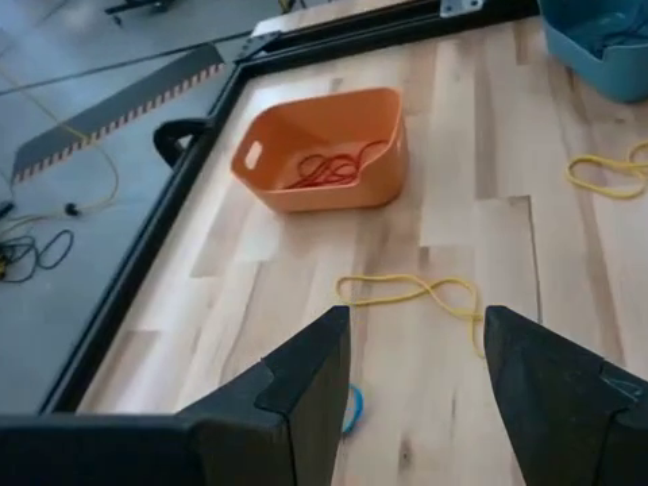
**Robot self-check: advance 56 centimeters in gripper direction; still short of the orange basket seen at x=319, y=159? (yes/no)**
no

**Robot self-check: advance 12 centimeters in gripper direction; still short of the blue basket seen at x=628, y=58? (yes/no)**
yes

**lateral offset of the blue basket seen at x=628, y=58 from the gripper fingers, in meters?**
0.184 to the right

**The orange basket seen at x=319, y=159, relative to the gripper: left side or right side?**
left

